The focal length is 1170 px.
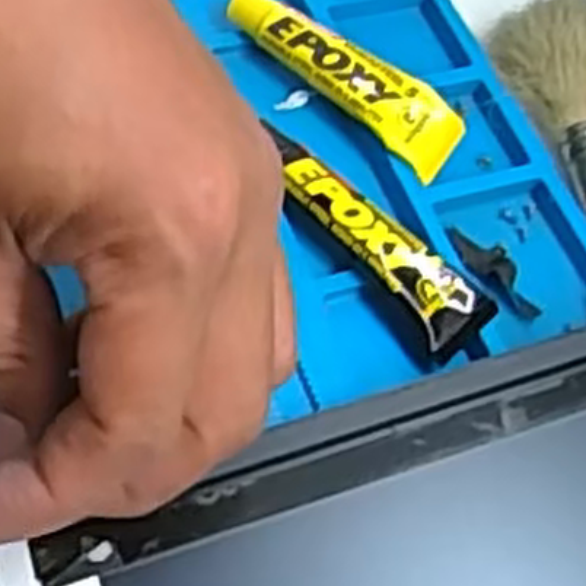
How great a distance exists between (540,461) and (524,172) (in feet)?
0.324

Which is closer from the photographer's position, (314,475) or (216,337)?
(216,337)

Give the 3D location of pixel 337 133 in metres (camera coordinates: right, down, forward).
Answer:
(0.014, -0.050, 0.364)

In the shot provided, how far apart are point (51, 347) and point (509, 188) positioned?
175 mm

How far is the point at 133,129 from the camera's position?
0.699 feet

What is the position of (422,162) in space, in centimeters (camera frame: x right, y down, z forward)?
(3.9, -4.0, 36.1)

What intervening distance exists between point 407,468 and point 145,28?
0.138m

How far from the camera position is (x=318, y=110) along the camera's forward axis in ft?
1.209

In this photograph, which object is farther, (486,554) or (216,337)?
(486,554)

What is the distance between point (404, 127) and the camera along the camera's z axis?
35.8 cm

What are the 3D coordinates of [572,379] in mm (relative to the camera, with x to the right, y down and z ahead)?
(73, 22, 323)

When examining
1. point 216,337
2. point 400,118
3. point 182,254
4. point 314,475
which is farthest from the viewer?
point 400,118

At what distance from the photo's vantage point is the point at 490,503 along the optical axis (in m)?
0.306

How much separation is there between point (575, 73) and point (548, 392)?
0.114 m

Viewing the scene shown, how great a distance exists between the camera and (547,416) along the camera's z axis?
12.54 inches

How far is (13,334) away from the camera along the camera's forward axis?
24.5 cm

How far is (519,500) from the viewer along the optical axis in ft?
1.007

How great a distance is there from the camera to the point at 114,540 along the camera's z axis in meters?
0.287

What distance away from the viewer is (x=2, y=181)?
21.4 cm

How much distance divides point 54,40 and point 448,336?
157mm

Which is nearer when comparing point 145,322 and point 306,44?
point 145,322

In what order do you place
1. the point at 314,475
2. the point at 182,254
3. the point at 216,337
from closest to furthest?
the point at 182,254, the point at 216,337, the point at 314,475

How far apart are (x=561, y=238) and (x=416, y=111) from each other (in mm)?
59
